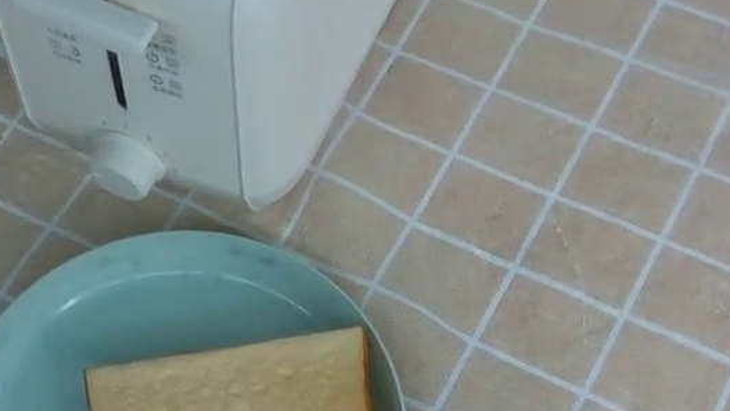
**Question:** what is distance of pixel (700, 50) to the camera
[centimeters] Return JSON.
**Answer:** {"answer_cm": 61.6}

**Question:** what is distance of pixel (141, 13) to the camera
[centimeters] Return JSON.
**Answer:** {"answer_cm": 43.9}

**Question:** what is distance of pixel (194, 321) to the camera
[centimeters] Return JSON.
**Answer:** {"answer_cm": 53.4}

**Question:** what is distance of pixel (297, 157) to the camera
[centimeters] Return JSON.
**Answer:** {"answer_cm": 53.0}

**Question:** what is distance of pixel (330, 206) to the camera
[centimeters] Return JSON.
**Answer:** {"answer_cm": 57.0}

